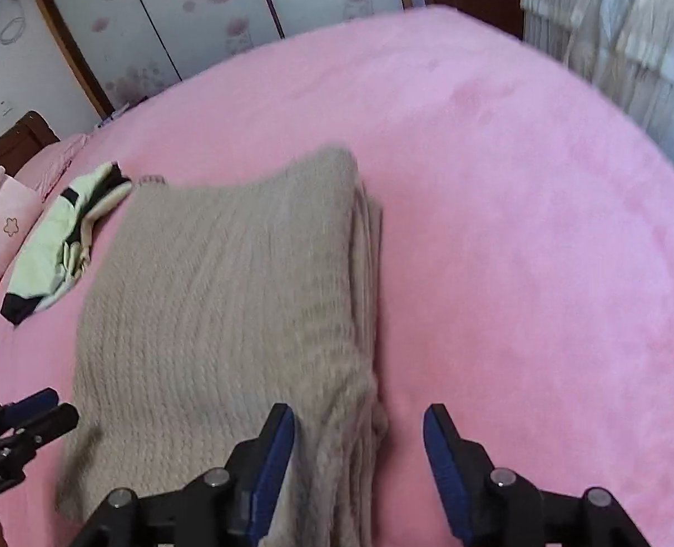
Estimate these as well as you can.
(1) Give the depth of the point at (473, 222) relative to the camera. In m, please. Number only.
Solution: 0.240
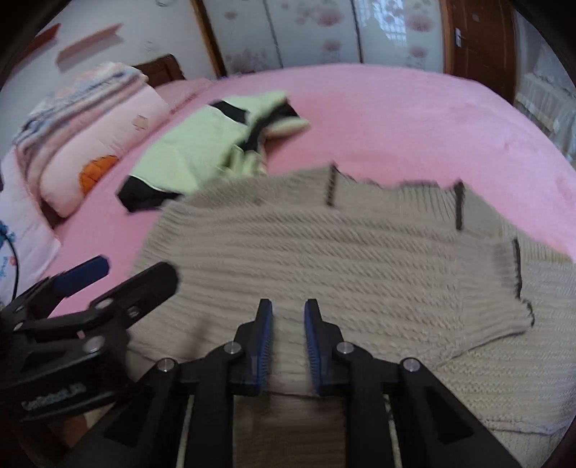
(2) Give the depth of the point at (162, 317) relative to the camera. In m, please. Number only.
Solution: 0.162
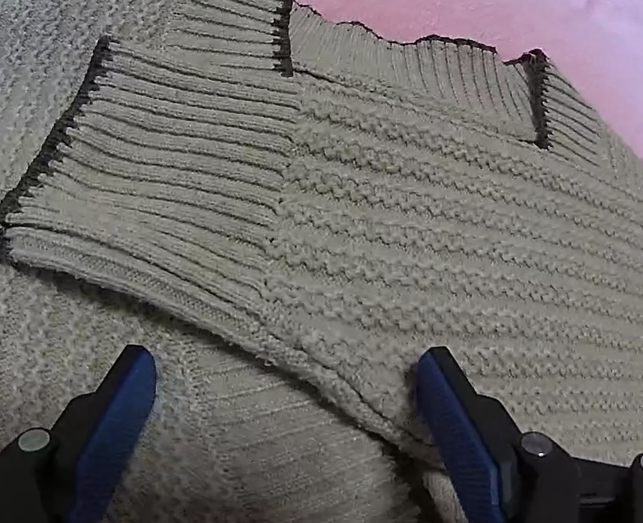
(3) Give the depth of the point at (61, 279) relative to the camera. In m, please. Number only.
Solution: 0.106
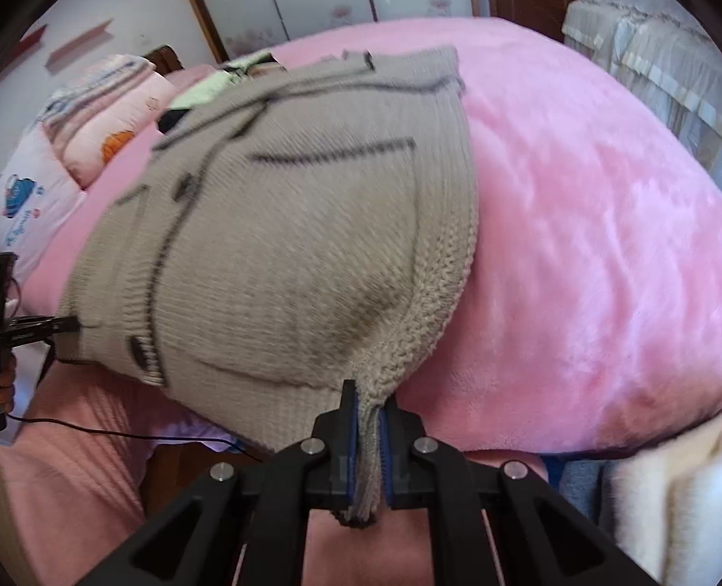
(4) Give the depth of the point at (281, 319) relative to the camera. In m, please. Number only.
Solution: 0.150
